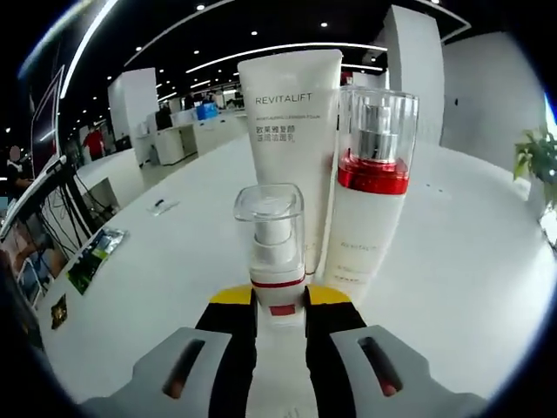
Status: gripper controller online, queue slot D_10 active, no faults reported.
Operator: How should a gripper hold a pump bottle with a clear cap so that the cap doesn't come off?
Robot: Grip it gently around the body below the cap and keep it upright.
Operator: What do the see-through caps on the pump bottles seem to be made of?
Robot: They seem to be made of clear, hard plastic.
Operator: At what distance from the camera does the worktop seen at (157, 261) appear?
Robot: approx. 20.1 cm
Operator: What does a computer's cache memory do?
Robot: It keeps frequently used data close to the processor so it can be reached faster.
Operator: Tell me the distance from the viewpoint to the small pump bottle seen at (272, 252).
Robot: approx. 8.5 cm
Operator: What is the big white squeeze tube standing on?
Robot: A white table
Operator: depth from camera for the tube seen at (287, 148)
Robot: approx. 9.5 cm
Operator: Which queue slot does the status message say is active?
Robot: D_10
